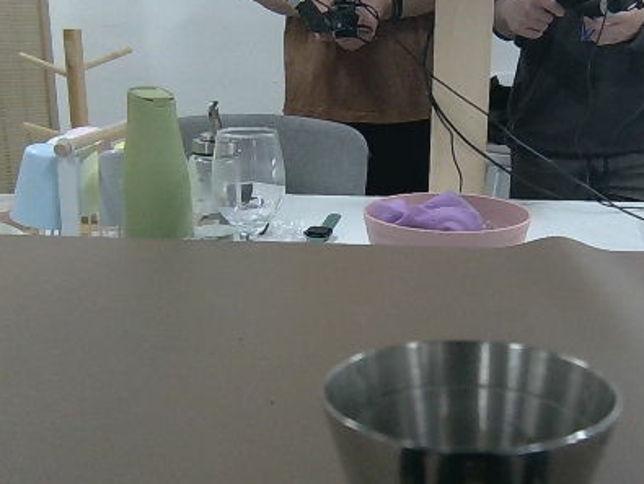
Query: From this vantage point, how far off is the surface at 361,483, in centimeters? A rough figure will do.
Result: 15 cm
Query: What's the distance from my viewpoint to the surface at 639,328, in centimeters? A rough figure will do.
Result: 51 cm
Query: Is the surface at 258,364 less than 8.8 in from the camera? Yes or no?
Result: no
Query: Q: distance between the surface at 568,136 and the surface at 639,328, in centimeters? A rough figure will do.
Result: 111 cm
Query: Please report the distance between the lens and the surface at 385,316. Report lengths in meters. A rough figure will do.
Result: 0.54 m
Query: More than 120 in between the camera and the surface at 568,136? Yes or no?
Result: no
